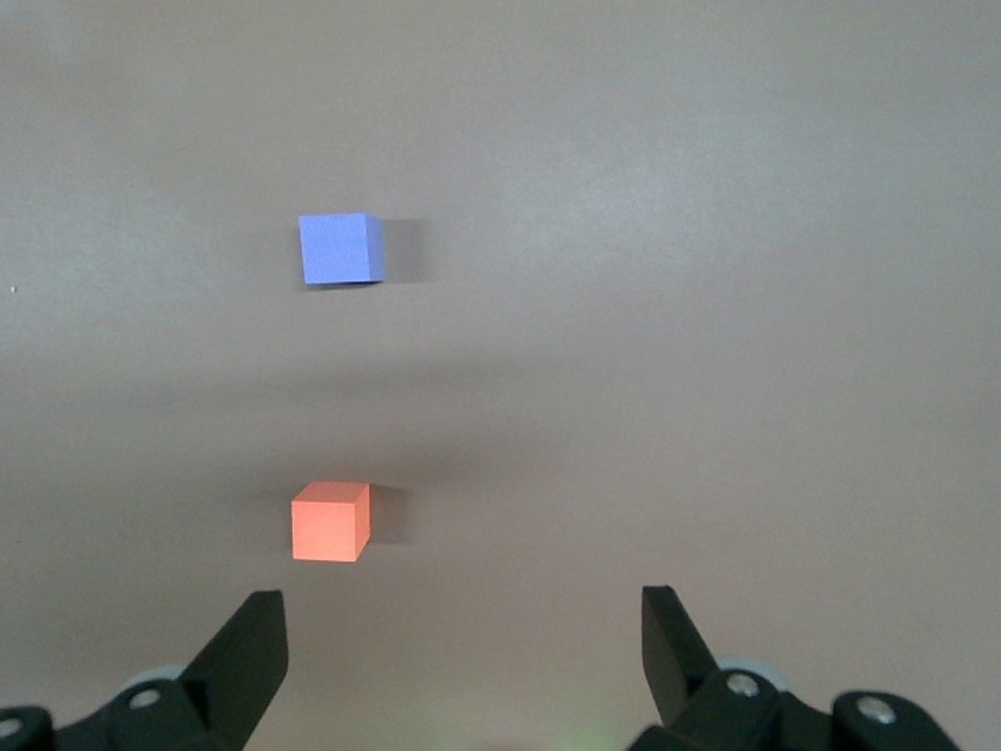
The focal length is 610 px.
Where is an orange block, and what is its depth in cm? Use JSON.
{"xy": [332, 531], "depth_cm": 58.6}
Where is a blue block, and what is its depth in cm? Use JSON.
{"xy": [341, 243], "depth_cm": 53.6}
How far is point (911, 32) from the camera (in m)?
0.547
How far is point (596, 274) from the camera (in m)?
0.595
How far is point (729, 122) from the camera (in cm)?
56.5
